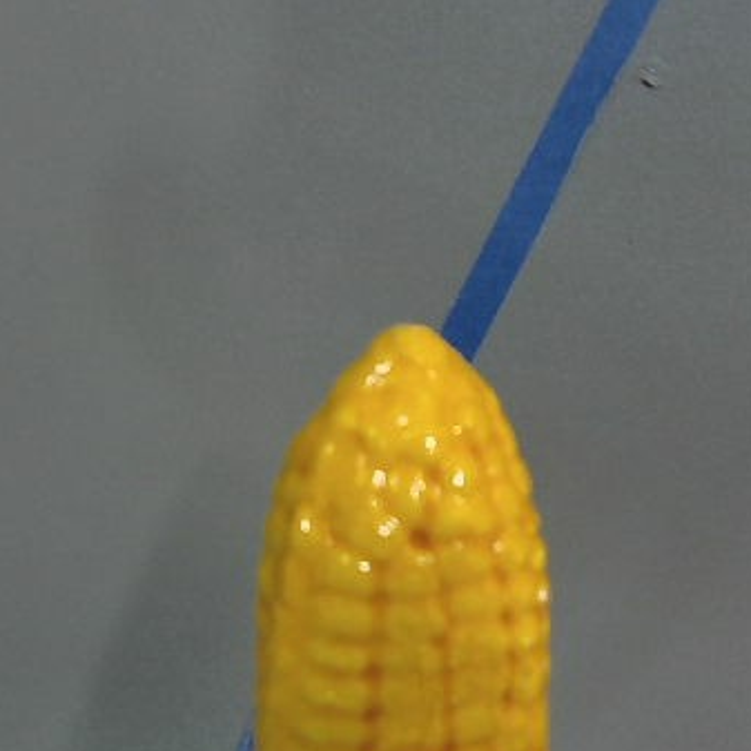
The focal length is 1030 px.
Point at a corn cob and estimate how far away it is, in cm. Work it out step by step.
Position in the image: (402, 613)
Opposite edges: (260, 569), (543, 573)
Size in pixels = √((543 − 260)² + (573 − 569)²) = 283 px
Actual size ≈ 3.8 cm
Distance from the camera = focal length × actual size ÷ size in pixels = 1030 × 3.8 ÷ 283 = 13.8 cm
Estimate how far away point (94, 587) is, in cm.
25.5
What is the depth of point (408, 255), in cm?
24.3
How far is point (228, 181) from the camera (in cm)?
24.6
